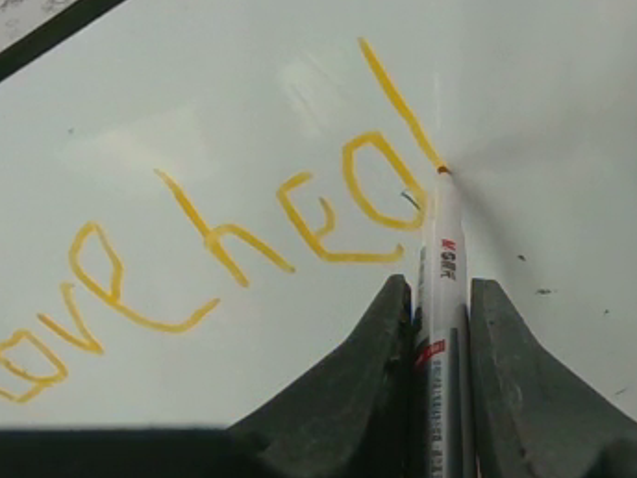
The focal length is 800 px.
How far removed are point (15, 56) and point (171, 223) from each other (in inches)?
2.20

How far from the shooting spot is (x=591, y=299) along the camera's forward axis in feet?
0.722

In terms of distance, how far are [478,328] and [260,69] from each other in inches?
4.07

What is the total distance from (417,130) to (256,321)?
77 millimetres

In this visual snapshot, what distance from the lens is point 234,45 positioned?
19.5 centimetres

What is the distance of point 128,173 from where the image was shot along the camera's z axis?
0.719ft

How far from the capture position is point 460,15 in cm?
18.2

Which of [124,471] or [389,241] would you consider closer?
[124,471]

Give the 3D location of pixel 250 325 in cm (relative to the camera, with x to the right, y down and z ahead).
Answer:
(-1.8, 2.5, 24.0)

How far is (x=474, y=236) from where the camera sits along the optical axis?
0.213 m

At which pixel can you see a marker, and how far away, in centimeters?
(443, 377), 11.7 centimeters

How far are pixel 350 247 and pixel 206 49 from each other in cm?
6.4

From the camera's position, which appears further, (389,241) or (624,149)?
(389,241)

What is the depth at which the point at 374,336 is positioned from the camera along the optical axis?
11.3 cm

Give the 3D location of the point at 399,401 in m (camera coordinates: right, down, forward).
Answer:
(0.011, 0.021, 0.103)

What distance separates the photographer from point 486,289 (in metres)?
0.134

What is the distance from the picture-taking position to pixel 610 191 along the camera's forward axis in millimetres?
201

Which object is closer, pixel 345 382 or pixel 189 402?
pixel 345 382
